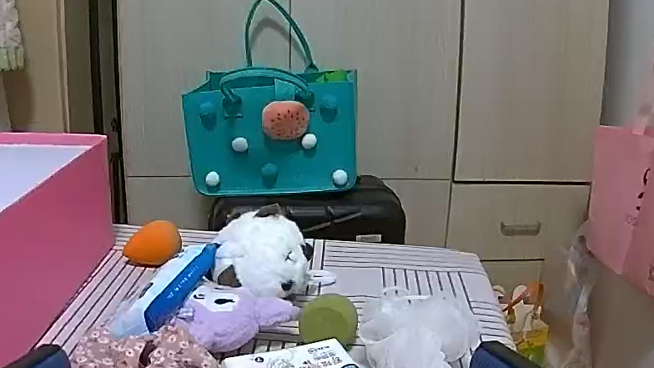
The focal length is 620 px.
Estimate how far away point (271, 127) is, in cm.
104.8
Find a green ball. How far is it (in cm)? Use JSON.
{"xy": [328, 318], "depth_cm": 42.1}
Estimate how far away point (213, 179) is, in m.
1.122
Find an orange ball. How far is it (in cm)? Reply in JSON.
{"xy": [151, 241], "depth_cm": 54.7}
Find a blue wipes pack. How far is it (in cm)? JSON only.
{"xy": [168, 287], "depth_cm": 41.4}
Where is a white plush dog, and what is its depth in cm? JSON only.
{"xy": [264, 254], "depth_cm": 45.5}
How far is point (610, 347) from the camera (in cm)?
115.3
